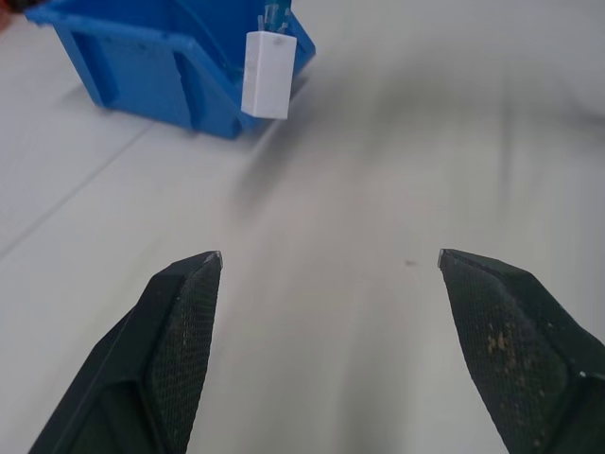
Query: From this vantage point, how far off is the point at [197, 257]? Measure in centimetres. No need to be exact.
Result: 9 centimeters.
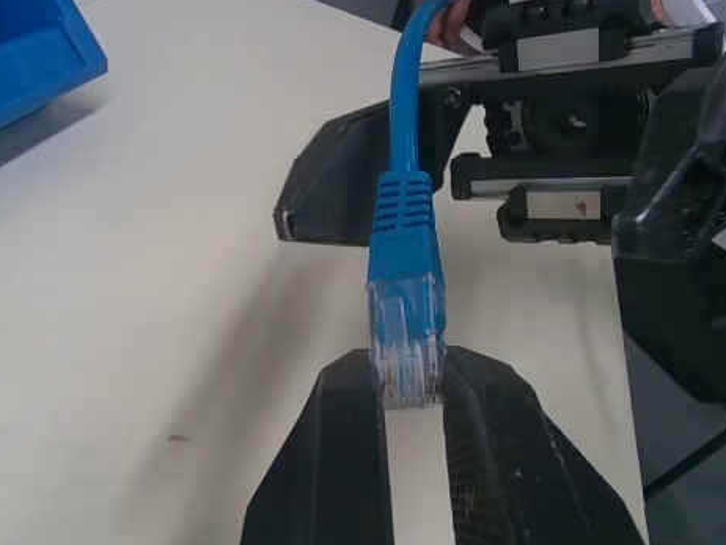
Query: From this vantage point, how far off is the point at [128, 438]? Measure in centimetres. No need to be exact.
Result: 19 centimeters.
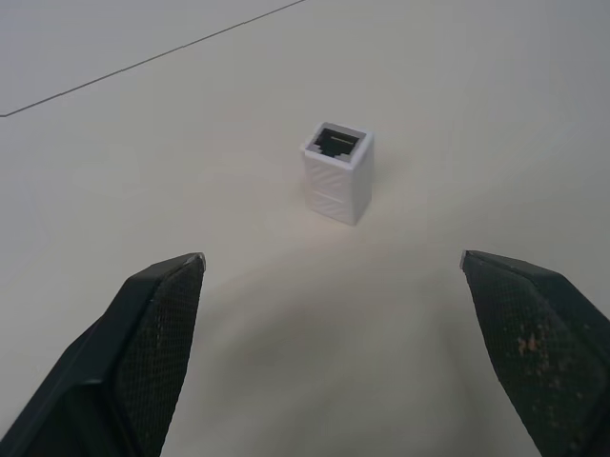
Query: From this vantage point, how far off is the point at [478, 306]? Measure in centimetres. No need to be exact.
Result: 9 centimeters.
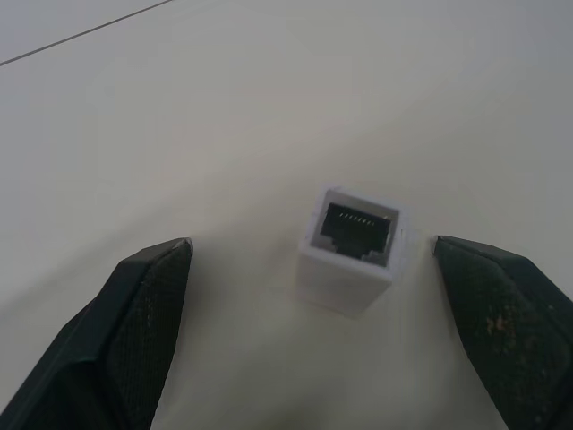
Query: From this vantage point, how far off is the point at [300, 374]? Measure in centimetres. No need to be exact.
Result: 9 centimeters.
